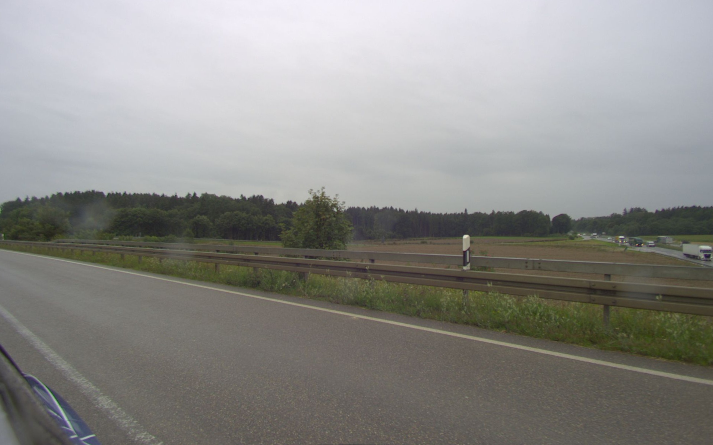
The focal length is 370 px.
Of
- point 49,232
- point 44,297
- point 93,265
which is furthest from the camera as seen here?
point 49,232

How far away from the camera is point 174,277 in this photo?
447 inches

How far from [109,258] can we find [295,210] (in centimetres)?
862

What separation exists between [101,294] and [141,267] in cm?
614

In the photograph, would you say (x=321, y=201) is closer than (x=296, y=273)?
No

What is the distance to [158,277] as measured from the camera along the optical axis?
11.6m

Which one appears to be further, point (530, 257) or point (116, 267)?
point (116, 267)

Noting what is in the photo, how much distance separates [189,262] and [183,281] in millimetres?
1812

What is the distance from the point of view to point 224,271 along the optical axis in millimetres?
10791

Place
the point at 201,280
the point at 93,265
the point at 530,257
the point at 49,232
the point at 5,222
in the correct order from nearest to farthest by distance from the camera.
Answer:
the point at 530,257
the point at 201,280
the point at 93,265
the point at 49,232
the point at 5,222

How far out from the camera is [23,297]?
320 inches

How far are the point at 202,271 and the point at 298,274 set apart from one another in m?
4.61

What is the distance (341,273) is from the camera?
24.9 ft

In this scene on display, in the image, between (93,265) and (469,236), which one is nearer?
(469,236)

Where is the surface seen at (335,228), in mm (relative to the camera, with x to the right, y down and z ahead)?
(-648, 302, 15279)

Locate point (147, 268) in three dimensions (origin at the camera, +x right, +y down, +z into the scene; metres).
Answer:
(-7.39, 1.67, 13.49)

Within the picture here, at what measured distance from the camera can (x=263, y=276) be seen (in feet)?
30.1

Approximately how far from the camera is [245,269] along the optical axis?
36.3 feet

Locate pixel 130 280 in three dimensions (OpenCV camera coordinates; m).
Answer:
(-6.32, 1.66, 10.60)

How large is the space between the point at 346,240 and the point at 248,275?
6.88 meters

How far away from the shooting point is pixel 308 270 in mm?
8257

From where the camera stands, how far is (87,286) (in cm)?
968

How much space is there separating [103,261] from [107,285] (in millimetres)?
8303
